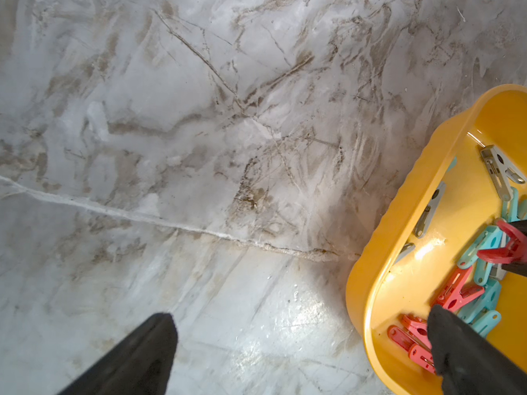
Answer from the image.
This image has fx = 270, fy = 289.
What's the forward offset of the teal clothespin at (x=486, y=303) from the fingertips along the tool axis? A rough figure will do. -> 4 inches
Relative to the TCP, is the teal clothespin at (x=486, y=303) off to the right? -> yes
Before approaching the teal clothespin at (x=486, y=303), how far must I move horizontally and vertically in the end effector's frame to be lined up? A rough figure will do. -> right 7 inches, down 5 inches
